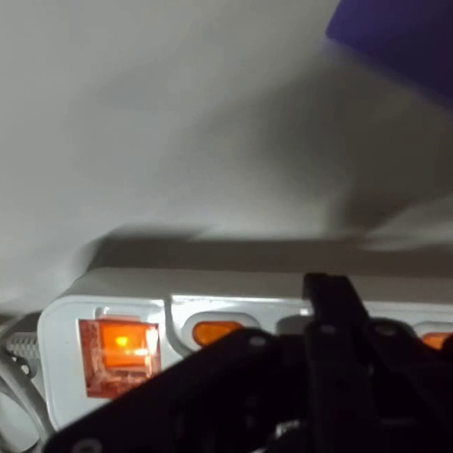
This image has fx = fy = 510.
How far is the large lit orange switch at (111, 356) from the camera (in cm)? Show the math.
Real size ≈ 3.3 cm
Edges: (82, 359), (160, 352)
Size in pixels = √((160 - 82)² + (359 - 352)²) = 78 px
Distance from the camera = focal length · real size / size in pixels = 510 · 3.3 / 78 = 21.6 cm
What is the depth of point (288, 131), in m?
0.21
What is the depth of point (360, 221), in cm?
21.7
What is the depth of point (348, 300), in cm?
14.7
